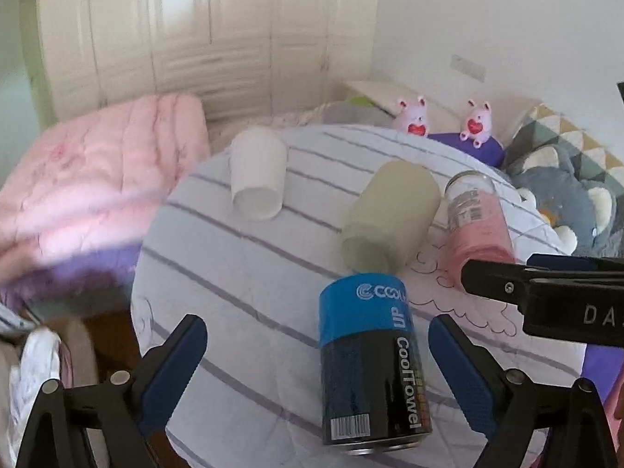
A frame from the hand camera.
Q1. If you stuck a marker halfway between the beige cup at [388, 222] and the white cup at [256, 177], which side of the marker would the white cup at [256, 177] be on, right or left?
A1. left

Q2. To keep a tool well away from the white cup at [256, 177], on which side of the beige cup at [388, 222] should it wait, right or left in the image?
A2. right

